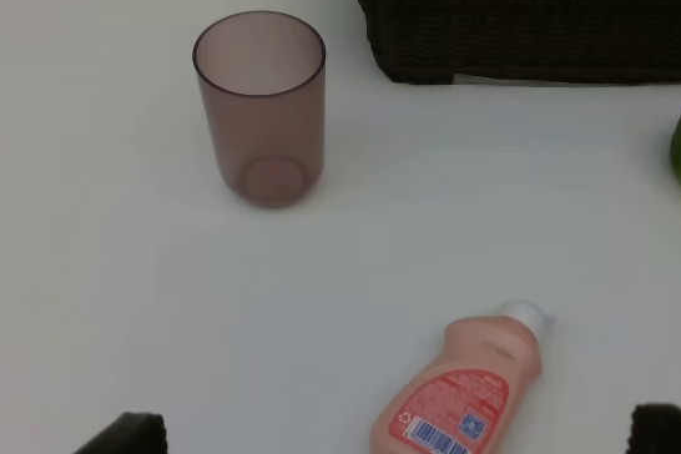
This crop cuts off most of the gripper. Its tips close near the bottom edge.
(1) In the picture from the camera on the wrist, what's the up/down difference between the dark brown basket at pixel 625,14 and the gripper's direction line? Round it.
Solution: 1 in up
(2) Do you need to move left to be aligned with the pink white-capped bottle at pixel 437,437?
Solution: no
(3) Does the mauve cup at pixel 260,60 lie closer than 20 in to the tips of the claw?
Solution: yes
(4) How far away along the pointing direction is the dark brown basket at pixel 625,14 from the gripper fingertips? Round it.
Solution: around 15 in
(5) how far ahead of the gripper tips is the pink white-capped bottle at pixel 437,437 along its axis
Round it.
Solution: around 7 in
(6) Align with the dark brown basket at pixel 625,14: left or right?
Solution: right
